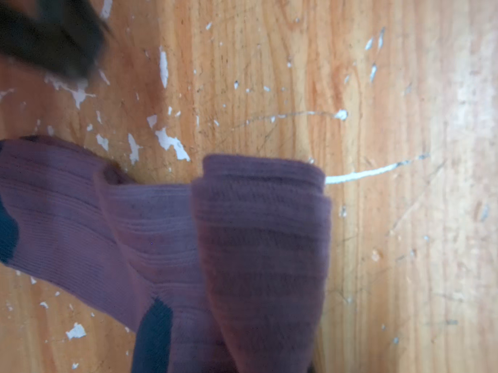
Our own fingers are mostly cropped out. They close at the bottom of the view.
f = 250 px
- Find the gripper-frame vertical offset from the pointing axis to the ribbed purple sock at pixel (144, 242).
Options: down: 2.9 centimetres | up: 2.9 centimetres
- up: 2.9 centimetres
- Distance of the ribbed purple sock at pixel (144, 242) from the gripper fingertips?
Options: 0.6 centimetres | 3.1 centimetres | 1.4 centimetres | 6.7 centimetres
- 6.7 centimetres
